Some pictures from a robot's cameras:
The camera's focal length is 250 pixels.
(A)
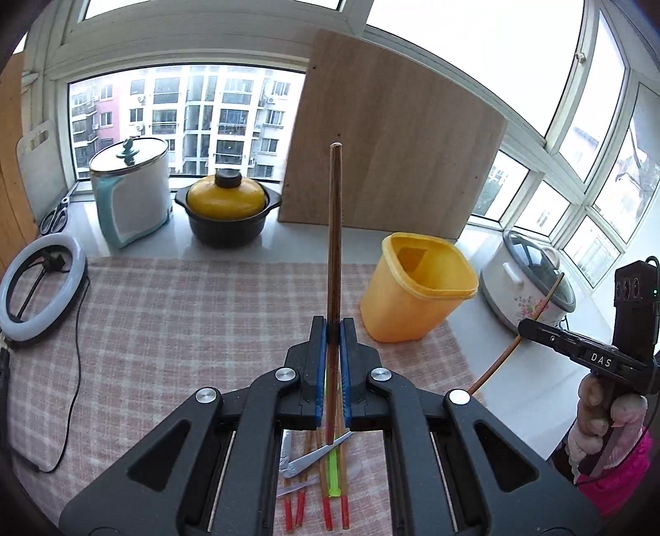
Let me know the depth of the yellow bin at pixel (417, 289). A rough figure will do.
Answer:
11 inches
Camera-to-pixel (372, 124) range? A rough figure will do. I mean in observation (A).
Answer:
18 inches
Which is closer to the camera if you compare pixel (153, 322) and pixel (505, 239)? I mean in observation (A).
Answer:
Pixel (153, 322)
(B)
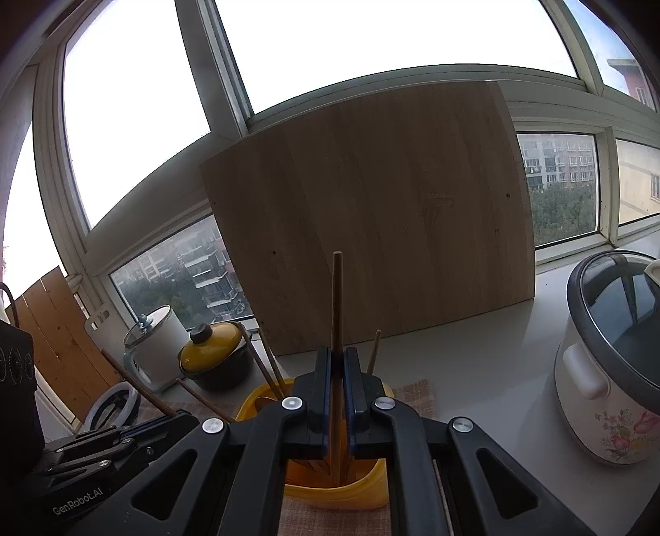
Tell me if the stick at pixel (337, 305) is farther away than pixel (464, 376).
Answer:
No
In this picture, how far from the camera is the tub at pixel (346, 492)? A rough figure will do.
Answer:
5 inches
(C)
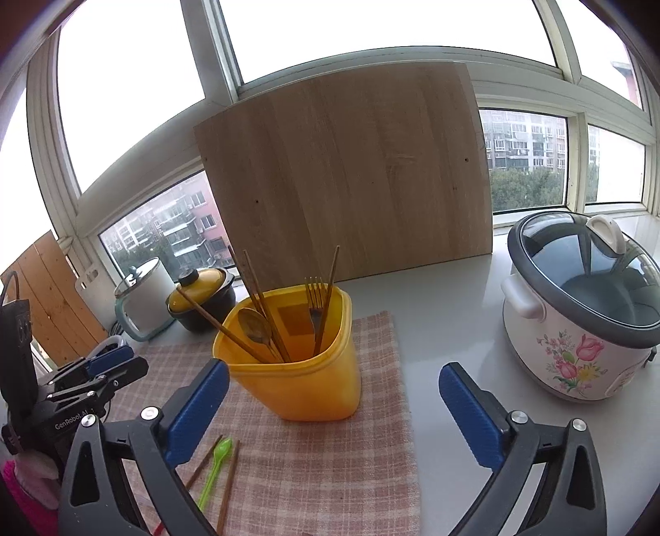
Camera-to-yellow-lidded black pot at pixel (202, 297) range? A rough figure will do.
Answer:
19 inches
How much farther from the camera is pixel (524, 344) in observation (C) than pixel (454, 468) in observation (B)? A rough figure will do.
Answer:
7 inches
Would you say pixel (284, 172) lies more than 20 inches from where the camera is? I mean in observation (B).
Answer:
No
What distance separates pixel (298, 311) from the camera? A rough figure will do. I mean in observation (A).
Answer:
15 inches
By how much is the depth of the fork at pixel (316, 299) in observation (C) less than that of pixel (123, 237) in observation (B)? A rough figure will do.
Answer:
8 inches
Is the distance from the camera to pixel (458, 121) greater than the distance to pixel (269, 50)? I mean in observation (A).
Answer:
Yes
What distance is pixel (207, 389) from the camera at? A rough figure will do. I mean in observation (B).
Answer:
18 inches
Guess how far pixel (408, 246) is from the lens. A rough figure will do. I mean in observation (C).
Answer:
19 inches
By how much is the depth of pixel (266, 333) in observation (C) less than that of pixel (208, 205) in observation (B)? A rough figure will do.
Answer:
6 inches
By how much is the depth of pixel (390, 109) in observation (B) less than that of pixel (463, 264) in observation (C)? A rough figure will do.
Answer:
7 inches
